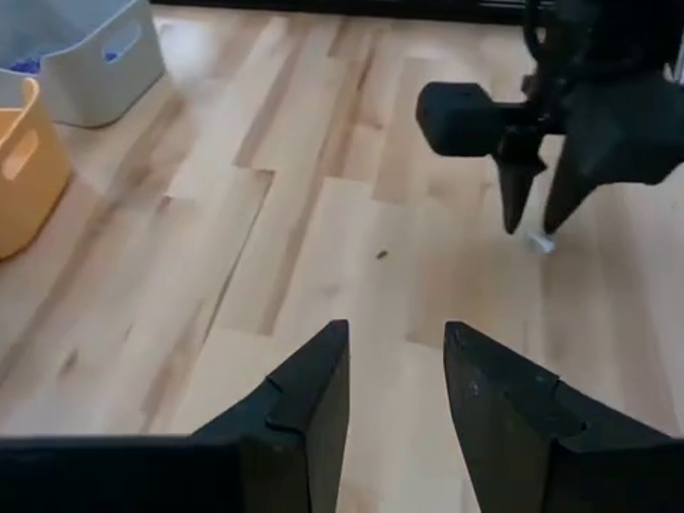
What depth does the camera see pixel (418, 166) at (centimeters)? About 40.2 cm from the camera.
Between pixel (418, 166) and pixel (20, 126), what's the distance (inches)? roughly 12.1 in
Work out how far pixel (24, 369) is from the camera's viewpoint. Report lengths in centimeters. I'd say 30.8 cm.
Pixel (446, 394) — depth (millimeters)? Its depth is about 280 mm.
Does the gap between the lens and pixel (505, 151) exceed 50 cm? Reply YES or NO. NO.
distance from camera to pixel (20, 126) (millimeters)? I'd estimate 340 mm.
